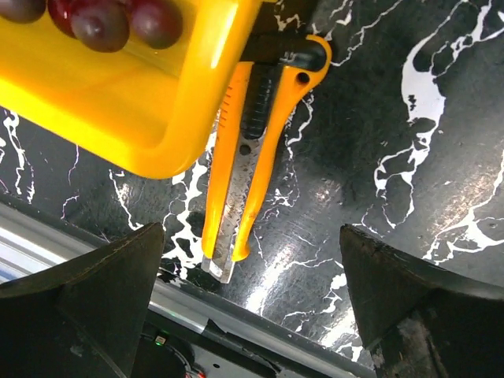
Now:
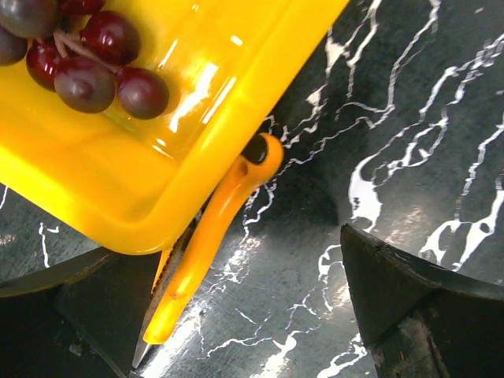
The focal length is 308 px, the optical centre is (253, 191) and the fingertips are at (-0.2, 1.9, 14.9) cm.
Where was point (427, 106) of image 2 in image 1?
out of view
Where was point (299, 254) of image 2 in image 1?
[351, 170]
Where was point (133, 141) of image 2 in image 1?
[163, 76]
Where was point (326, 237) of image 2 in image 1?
[379, 147]
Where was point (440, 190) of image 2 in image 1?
out of view
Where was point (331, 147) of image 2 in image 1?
[373, 38]
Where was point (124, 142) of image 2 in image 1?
[153, 77]
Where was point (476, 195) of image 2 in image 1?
out of view
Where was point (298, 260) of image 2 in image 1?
[350, 177]
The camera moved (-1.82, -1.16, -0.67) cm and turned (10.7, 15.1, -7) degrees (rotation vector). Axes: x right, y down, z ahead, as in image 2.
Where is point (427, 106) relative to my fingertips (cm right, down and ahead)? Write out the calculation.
Same point in image 1: out of view, so can't triangulate
Estimated depth ≈ 13.8 cm
Right of the camera = (x - centre x) * depth / focal length = (427 - 253) * 13.8 / 308 = 7.8 cm
Down from the camera = (y - centre y) * depth / focal length = (106 - 191) * 13.8 / 308 = -3.8 cm
Offset = (right, down, depth) - fingertips = (7.8, -3.8, 13.8) - (-0.2, 1.9, 14.9) = (8.0, -5.7, -1.1) cm
Between the fingers? no
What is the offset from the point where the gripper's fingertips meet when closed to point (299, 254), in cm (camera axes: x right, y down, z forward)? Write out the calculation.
Same point in image 1: (351, 170)
Lens distortion: small
Corrected for the turn = (351, 170) rotated by (-10.7, -15.1, 7) degrees = (265, 234)
Shift in x = 265 - 299 = -34 px
Pixels from centre = 265 - 253 = 12 px
Depth = (focal length * move right - pixels from centre * move ahead) / shift = (308 * (-1.82) - 12 * (-0.67)) / (-34) = (-560.56 - (-8.04)) / (-34) = -552.52 / (-34) = 16.3 cm
Right of the camera = (x - centre x) * depth / focal length = (299 - 253) * 16.3 / 308 = 2.4 cm
Down from the camera = (y - centre y) * depth / focal length = (254 - 191) * 16.3 / 308 = 3.3 cm
Offset = (right, down, depth) - fingertips = (2.4, 3.3, 16.3) - (-0.2, 1.9, 14.9) = (2.6, 1.4, 1.4) cm
Between the fingers? no
